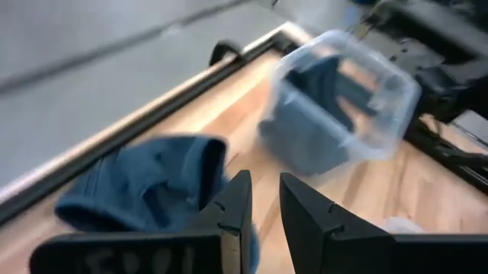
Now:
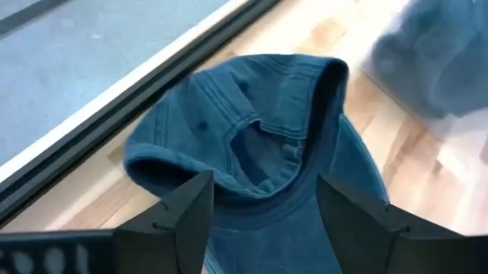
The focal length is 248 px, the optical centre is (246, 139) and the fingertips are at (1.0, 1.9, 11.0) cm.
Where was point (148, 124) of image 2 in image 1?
[81, 183]
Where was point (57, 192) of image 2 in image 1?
out of view
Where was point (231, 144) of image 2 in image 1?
[143, 197]
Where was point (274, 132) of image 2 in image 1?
[179, 188]
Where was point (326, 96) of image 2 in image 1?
[213, 163]
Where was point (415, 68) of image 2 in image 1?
[283, 142]
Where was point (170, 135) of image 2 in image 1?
[98, 191]
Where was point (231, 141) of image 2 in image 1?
[143, 195]
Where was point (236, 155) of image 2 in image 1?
[148, 205]
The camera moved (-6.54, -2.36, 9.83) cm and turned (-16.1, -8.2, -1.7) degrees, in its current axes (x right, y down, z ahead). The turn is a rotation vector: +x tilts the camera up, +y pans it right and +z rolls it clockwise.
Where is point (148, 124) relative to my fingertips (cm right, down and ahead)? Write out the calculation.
In image 1: (81, 183)
Lens distortion: small, but there's too little parallax to triangulate reliably
Depth by eye ≈ 20.7 cm
Right of the camera = (x - centre x) × depth / focal length = (148 - 246) × 20.7 / 248 = -8.2 cm
Down from the camera = (y - centre y) × depth / focal length = (124 - 139) × 20.7 / 248 = -1.3 cm
Offset = (right, down, depth) - fingertips = (-8.2, -1.3, 20.7) - (1.0, 1.9, 11.0) = (-9.2, -3.2, 9.7) cm
Is that point where the fingertips would close? no
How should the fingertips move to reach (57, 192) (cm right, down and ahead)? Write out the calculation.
In image 1: out of view, so can't triangulate
Depth by eye ≈ 19.5 cm
Right of the camera ≈ -15.1 cm
Down from the camera ≈ 4.2 cm
Offset = (right, down, depth) - fingertips = (-15.1, 4.2, 19.5) - (1.0, 1.9, 11.0) = (-16.1, 2.3, 8.5) cm
Is that point where the fingertips would close? no
